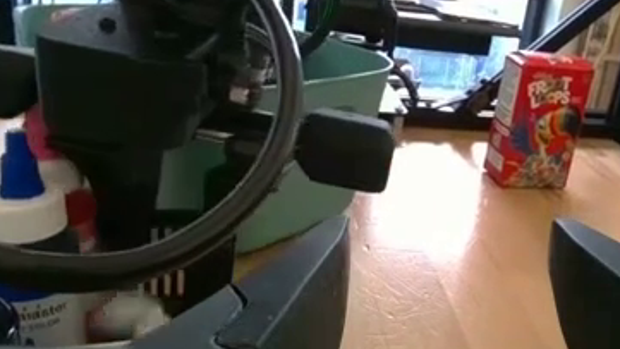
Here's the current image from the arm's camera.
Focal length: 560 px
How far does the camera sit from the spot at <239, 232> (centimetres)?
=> Looks like 36.1 cm.
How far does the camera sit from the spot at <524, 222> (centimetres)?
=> Looks like 45.1 cm.
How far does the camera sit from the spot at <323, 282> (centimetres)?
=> Looks like 8.5 cm.
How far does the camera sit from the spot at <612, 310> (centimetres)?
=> Looks like 7.5 cm.
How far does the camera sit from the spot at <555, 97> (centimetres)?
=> Looks like 47.9 cm.
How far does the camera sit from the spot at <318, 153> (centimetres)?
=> Looks like 22.6 cm.
